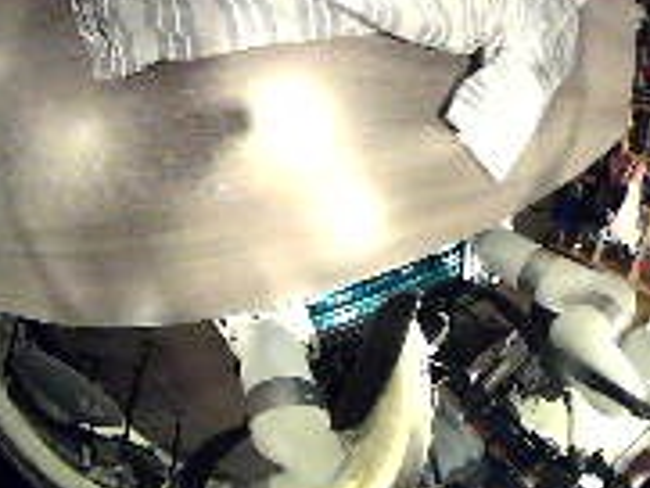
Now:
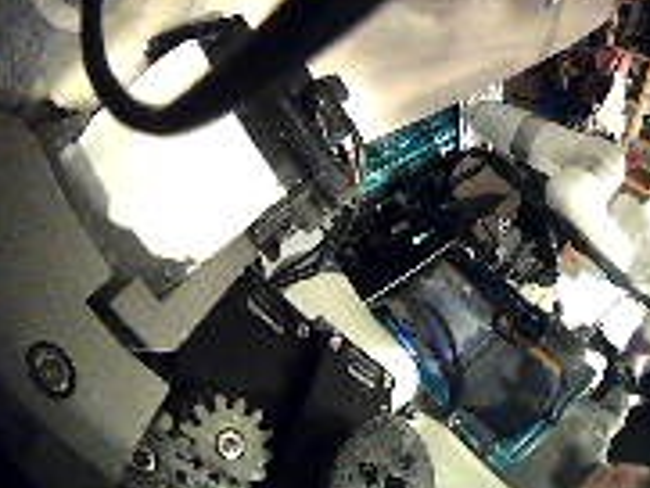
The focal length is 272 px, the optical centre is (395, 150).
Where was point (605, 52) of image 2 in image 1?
[619, 160]
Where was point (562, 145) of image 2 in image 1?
[572, 284]
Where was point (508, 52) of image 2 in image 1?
[519, 186]
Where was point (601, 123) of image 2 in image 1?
[615, 234]
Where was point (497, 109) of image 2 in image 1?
[504, 239]
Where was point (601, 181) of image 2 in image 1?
[613, 319]
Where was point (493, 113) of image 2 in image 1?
[501, 243]
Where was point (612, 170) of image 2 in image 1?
[624, 309]
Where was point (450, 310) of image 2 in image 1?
[439, 435]
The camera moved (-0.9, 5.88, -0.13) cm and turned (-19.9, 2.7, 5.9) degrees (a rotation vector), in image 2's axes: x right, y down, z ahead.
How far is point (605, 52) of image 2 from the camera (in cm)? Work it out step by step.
Same point in image 1: (619, 160)
Lens distortion: too large to triangulate
Depth by eye ~ 135.9 cm
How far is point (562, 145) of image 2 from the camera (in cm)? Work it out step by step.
Same point in image 1: (572, 284)
Lens distortion: too large to triangulate
Depth by eye ~ 41.6 cm
